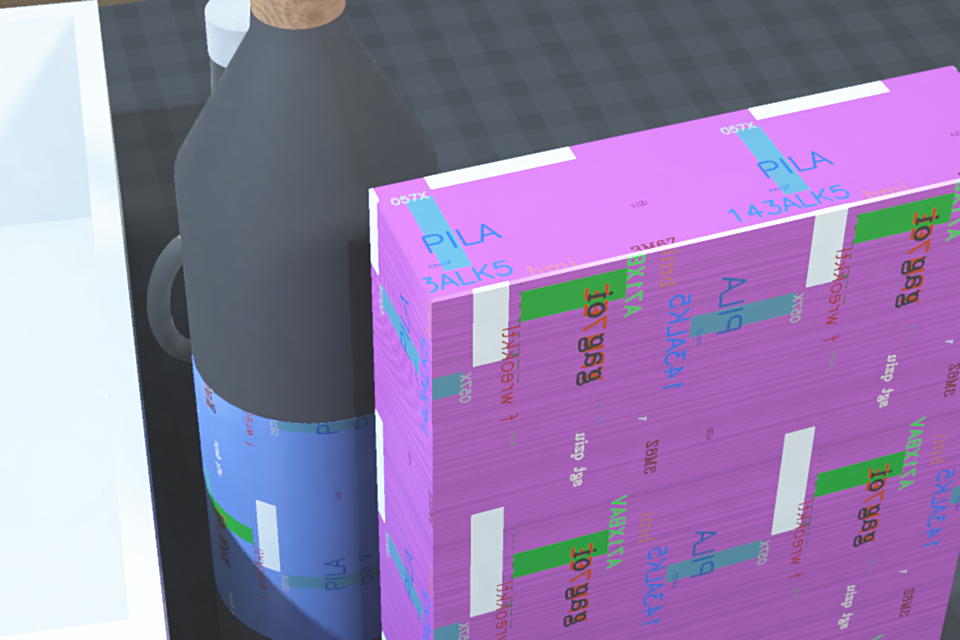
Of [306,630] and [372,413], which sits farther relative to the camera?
[306,630]

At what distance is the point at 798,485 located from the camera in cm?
71.7

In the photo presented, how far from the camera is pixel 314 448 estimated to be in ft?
2.45

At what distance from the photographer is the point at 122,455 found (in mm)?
775

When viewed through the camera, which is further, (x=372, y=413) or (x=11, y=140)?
(x=11, y=140)

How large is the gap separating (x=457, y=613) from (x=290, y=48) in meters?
0.19

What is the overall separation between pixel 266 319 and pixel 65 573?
9.10 inches

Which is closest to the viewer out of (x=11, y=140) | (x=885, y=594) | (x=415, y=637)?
(x=415, y=637)

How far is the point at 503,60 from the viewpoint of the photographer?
46.82 inches

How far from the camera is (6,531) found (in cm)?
90.8

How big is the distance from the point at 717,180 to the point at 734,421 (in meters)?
0.08

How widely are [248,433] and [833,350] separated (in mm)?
205

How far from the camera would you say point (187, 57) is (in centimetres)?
118.9

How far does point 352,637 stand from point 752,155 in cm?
26.1

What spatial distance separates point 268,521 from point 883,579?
22.0 cm

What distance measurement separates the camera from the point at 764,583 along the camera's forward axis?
29.30 inches

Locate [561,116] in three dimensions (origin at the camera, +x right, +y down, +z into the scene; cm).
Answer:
(4.3, -10.8, 114.9)

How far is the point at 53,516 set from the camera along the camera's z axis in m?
0.92

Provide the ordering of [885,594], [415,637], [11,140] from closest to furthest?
[415,637]
[885,594]
[11,140]

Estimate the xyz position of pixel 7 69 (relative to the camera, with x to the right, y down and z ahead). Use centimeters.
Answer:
(-22.1, -11.7, 101.0)

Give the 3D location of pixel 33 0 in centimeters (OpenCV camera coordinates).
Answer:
(-58.7, -42.0, 283.8)

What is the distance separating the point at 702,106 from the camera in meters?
1.16
